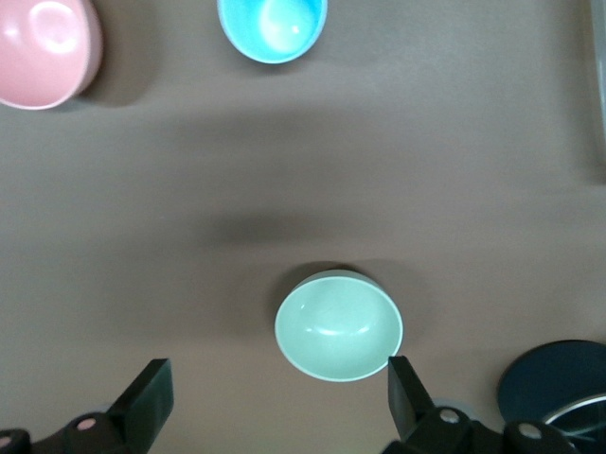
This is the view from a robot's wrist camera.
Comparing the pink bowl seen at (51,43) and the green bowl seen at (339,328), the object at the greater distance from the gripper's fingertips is the pink bowl.
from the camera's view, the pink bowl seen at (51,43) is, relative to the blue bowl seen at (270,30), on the left.
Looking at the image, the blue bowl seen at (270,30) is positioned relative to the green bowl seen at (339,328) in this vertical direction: up.
